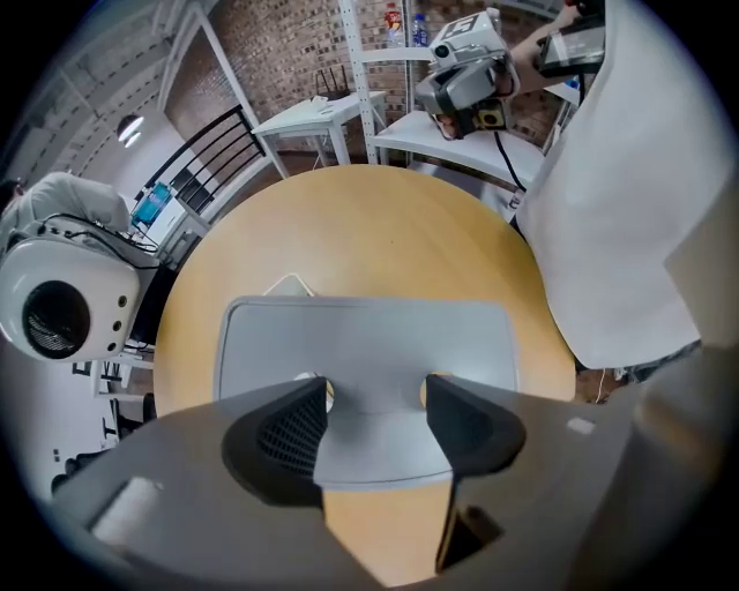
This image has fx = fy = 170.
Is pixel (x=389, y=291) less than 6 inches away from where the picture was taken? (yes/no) no
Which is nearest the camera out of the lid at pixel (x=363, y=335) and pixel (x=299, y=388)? pixel (x=299, y=388)
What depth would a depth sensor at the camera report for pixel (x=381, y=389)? about 3.9 inches
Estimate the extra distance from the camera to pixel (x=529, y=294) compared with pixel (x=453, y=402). about 6.6 inches
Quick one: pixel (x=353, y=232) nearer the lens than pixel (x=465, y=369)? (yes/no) no
